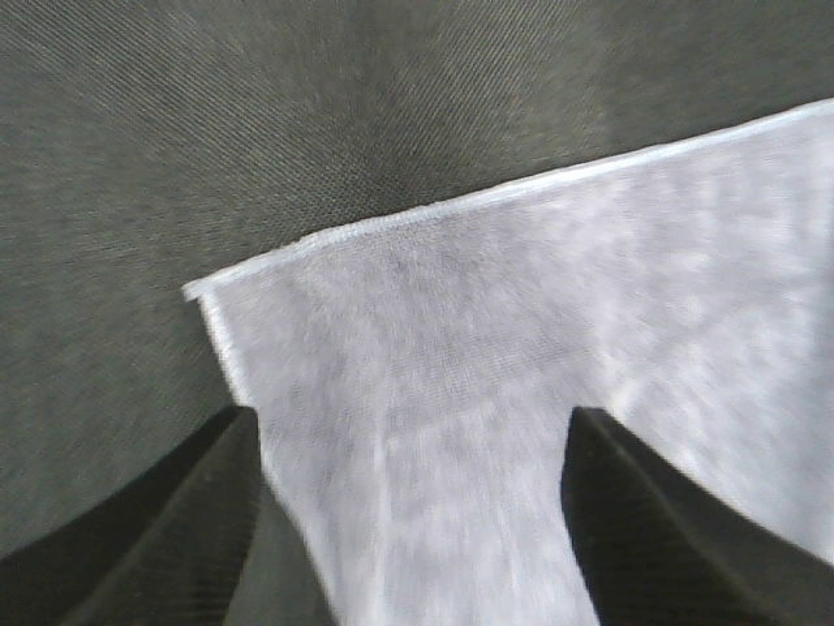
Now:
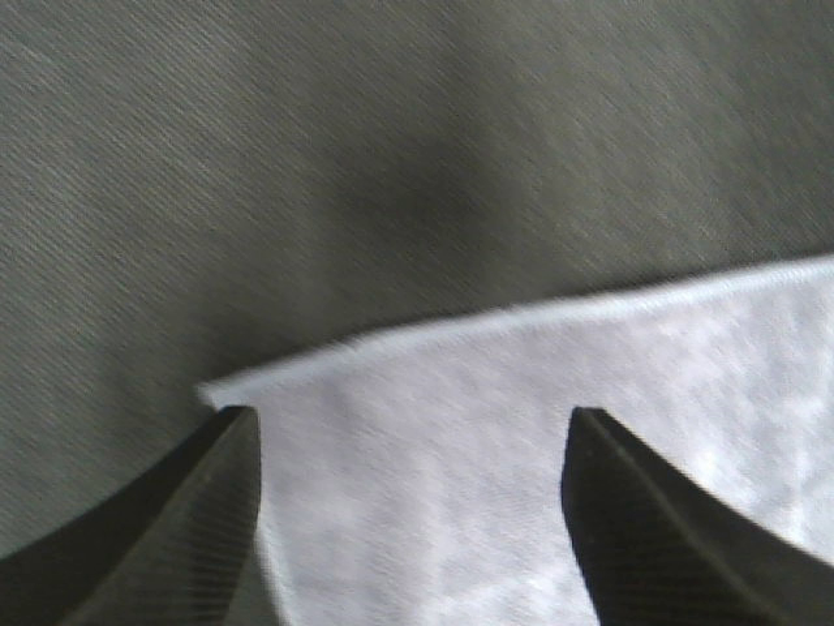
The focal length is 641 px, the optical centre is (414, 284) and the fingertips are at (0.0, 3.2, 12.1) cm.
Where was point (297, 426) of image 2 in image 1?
[260, 308]
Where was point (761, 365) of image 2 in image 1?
[646, 228]
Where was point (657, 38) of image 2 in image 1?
out of view
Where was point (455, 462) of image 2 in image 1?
[390, 326]
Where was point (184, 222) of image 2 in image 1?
[158, 159]
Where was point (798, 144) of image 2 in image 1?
[660, 50]
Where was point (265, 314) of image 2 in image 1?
[230, 226]
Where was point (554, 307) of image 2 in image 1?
[463, 197]
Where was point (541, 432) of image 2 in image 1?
[460, 297]
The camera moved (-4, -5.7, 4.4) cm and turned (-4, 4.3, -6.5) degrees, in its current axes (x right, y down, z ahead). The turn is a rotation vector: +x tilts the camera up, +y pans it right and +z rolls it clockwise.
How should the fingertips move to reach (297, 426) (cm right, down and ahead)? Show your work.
In image 1: (260, 308)
Lens distortion: small
Without the rotation = (260, 308) rotated by (4, -4.3, 6.5) degrees = (209, 243)
Parallax in y = 243 − 426 = -183 px
Pixels from centre = 243 − 284 = -41 px
Depth = (focal length × move down − pixels from centre × move ahead) / parallax = (641 × (-5.7) − (-41) × 4.4) / (-183) = (-3653.7 − (-180.4)) / (-183) = -3473.3 / (-183) = 19.0 cm
Right of the camera = (x − centre x) × depth / focal length = (297 − 414) × 19.0 / 641 = -3.5 cm
Down from the camera = (y − centre y) × depth / focal length = (426 − 284) × 19.0 / 641 = 4.2 cm
From the fingertips = (right, down, depth) − fingertips = (-3.5, 4.2, 19.0) − (0.0, 3.2, 12.1) = (-3.5, 1.0, 6.9) cm
Is that point where the fingertips would close? no
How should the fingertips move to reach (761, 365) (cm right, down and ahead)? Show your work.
In image 1: (646, 228)
Lens distortion: small
Without the rotation = (646, 228) rotated by (4, -4.3, 6.5) degrees = (602, 208)
Parallax in x = 602 − 761 = -159 px
Pixels from centre = 602 − 414 = 188 px
Depth = (focal length × move right − pixels from centre × move ahead) / parallax = (641 × (-4) − 188 × 4.4) / (-159) = (-2564 − 827.2) / (-159) = -3391.2 / (-159) = 21.3 cm
Right of the camera = (x − centre x) × depth / focal length = (761 − 414) × 21.3 / 641 = 11.5 cm
Down from the camera = (y − centre y) × depth / focal length = (365 − 284) × 21.3 / 641 = 2.7 cm
From the fingertips = (right, down, depth) − fingertips = (11.5, 2.7, 21.3) − (0.0, 3.2, 12.1) = (11.5, -0.5, 9.2) cm
Is that point where the fingertips would close? no
